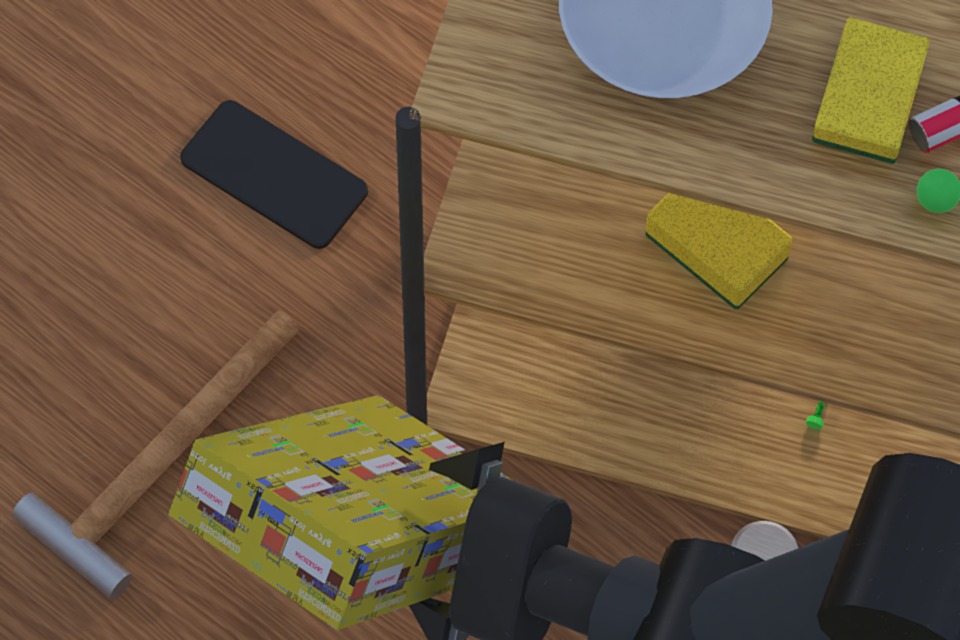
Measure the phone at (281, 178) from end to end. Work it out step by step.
Real size ≈ 15.6 cm
Endpoints: (201, 128), (347, 219)
Apparent size = √((347 − 201)² + (219 − 128)²) = 172 px
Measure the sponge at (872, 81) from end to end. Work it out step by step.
Real size ≈ 9.2 cm
Endpoints: (852, 152), (888, 27)
Apparent size = √((888 − 852)² + (152 − 27)²) = 130 px
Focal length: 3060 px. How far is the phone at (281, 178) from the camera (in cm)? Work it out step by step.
Depth = focal length × real size ÷ apparent size = 3060 × 15.6 ÷ 172 = 277.5 cm
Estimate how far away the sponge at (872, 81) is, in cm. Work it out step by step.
Depth = focal length × real size ÷ apparent size = 3060 × 9.2 ÷ 130 = 216.6 cm
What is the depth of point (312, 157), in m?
2.657
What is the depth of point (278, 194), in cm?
264.1
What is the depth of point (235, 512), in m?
2.075
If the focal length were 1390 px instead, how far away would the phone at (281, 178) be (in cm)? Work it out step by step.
Depth = focal length × real size ÷ apparent size = 1390 × 15.6 ÷ 172 = 126.1 cm
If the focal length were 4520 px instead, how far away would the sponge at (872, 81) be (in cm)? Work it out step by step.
Depth = focal length × real size ÷ apparent size = 4520 × 9.2 ÷ 130 = 319.9 cm
